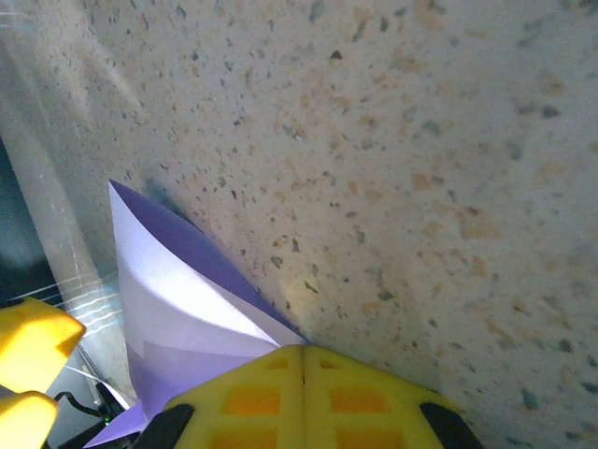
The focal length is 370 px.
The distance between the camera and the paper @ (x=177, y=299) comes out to 11.9cm.
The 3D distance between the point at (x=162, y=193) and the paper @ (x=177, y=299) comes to 4.0cm.
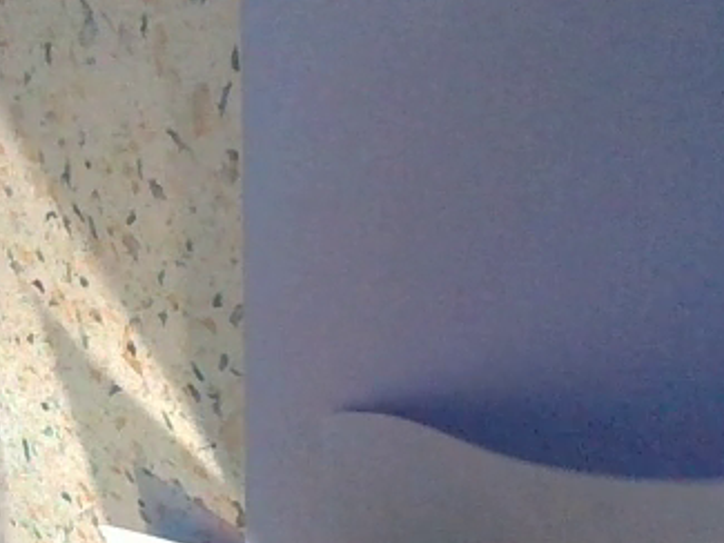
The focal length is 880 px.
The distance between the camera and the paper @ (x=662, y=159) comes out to 5.7cm.
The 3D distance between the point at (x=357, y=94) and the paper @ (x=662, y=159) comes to 2.7cm.
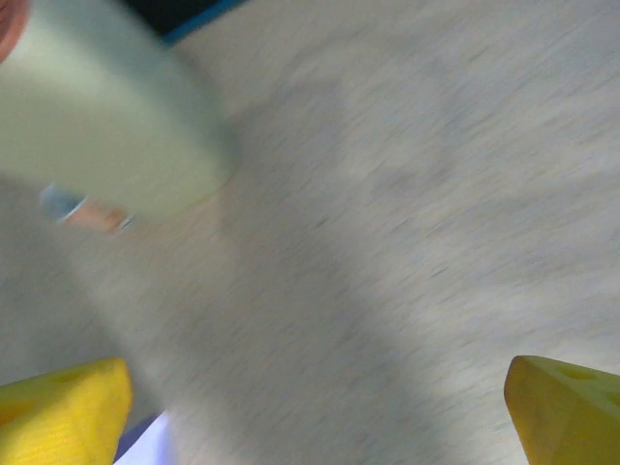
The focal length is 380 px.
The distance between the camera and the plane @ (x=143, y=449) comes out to 32.5cm.
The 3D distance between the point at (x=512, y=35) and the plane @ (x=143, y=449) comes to 45.5cm.
